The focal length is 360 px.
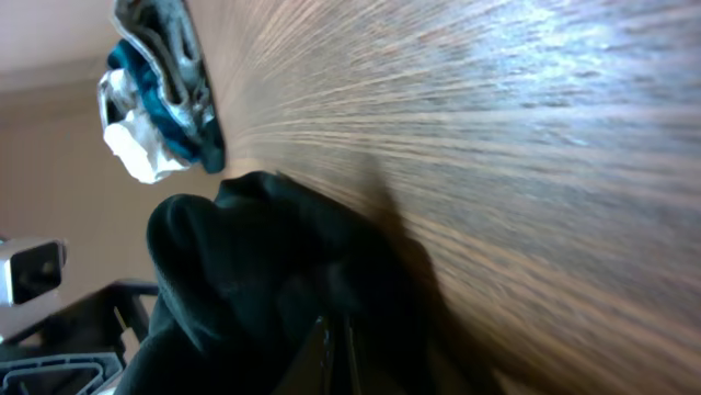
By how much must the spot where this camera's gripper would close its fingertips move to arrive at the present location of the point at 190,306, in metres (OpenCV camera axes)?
(-0.048, -0.001, 0.014)

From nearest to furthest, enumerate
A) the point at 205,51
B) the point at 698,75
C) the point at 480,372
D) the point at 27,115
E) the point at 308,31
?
1. the point at 698,75
2. the point at 480,372
3. the point at 308,31
4. the point at 205,51
5. the point at 27,115

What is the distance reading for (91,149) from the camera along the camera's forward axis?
2.565 ft

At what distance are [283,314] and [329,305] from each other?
0.78 inches

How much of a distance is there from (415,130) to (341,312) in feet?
0.160

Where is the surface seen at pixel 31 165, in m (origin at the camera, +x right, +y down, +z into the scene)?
(-0.657, -0.066, 0.731)

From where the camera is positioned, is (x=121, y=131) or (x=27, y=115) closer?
(x=121, y=131)

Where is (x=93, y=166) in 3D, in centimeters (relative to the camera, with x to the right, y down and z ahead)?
(-56.3, -6.8, 78.2)

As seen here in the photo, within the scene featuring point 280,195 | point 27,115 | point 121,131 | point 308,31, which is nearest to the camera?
point 308,31

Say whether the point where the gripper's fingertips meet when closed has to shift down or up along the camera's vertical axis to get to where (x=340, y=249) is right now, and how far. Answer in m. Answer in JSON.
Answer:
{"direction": "up", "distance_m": 0.020}

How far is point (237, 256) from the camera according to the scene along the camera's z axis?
11.3 cm

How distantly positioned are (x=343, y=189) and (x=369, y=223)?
18 millimetres

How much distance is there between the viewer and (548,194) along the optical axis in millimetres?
46

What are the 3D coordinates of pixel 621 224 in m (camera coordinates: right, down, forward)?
(0.030, 0.003, 0.038)

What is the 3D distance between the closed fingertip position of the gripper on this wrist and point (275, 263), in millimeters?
31

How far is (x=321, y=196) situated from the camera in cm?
13.3

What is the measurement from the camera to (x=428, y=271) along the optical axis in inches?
3.17

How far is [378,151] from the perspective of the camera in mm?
85

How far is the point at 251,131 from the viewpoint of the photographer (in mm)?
265

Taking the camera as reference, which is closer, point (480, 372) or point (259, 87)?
point (480, 372)

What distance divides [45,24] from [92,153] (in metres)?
0.327

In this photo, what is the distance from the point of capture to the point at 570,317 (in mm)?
49

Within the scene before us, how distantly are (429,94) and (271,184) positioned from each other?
11.2 centimetres

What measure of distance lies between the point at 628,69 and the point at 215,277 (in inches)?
4.34

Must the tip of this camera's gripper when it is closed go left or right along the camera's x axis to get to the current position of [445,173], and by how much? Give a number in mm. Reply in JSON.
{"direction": "right", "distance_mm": 18}

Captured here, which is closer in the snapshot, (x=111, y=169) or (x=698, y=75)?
(x=698, y=75)

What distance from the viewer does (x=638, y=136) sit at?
0.113 feet
